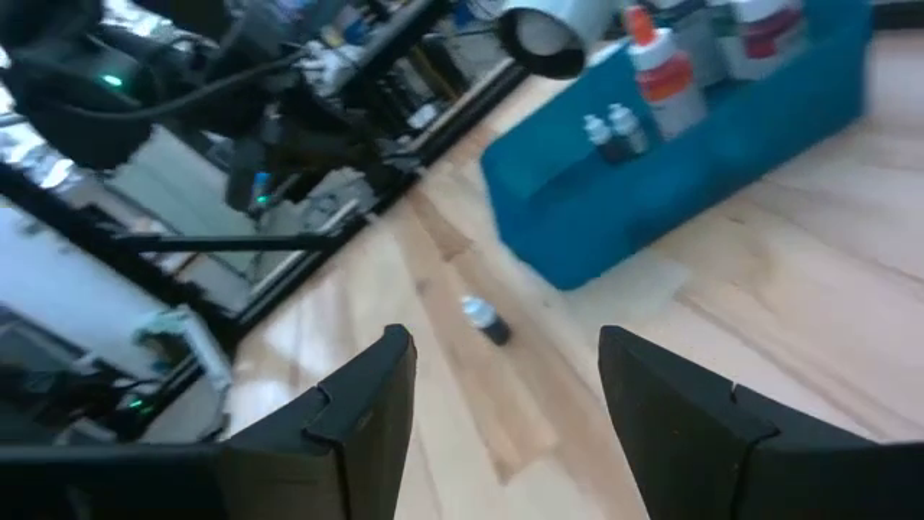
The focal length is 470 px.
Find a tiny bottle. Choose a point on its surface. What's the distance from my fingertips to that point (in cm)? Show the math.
Where the fingertips would meet: pixel (508, 342), depth ≈ 10.9 cm
Tiny bottle: pixel (480, 311), depth ≈ 35.1 cm
Forward = object depth - fingertip depth = 35.1 - 10.9 = 24.2 cm
Right of the fingertips ≈ 0.2 cm
Down from the fingertips ≈ 1.8 cm
Distance = √(forward² + right² + down²) = √(24.2² + 0.2² + 1.8²) = 24.3 cm
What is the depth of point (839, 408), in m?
0.20
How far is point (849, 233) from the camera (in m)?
0.25
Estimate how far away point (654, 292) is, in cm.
30.7
